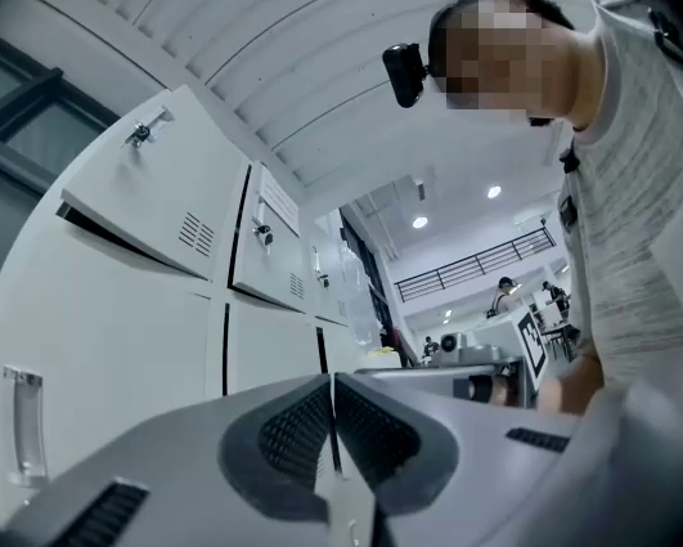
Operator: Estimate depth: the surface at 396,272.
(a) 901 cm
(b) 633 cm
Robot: b
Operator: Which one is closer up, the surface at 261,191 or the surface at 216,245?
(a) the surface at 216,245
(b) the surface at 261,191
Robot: a
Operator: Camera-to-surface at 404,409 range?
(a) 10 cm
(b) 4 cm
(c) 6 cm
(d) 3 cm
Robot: c
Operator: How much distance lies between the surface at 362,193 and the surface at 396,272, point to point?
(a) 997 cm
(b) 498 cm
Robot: b
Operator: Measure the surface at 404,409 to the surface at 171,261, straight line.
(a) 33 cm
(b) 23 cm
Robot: a
